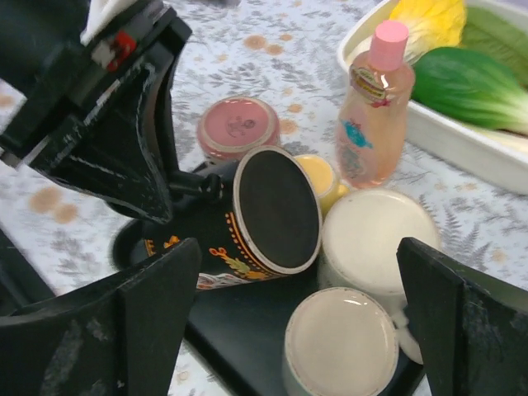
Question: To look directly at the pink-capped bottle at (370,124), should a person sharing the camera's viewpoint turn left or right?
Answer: Right

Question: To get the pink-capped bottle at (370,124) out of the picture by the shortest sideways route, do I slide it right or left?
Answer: Right

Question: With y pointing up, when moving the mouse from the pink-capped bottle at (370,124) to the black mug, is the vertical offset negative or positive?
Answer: Negative

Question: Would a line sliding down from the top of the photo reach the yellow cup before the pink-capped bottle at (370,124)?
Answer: No

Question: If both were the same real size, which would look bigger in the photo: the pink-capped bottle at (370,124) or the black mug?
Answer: The black mug

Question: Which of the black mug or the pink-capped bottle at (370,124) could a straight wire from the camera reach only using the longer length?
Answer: The pink-capped bottle

